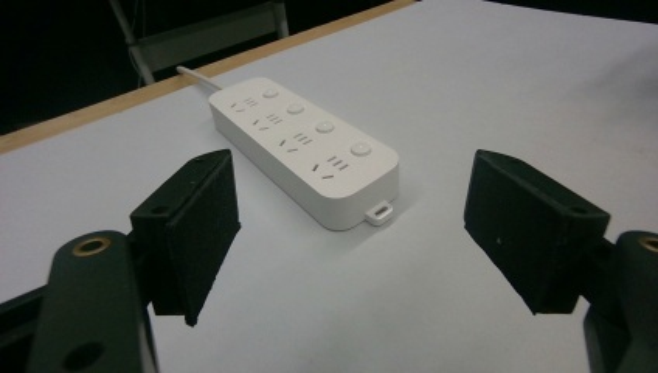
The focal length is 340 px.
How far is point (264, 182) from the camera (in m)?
0.278
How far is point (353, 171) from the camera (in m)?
0.233
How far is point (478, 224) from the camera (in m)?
0.107
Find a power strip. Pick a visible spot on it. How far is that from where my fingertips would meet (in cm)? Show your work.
Where the fingertips would meet: at (344, 172), depth ~ 10.8 cm
Power strip: at (304, 142), depth ~ 26.4 cm
Ahead = object depth - fingertip depth = 26.4 - 10.8 = 15.6 cm
Right of the fingertips ~ -2.4 cm
Down from the fingertips ~ -3.0 cm
Distance = sqrt(ahead**2 + right**2 + down**2) = sqrt(15.6**2 + (-2.4)**2 + (-3.0)**2) = 16.1 cm
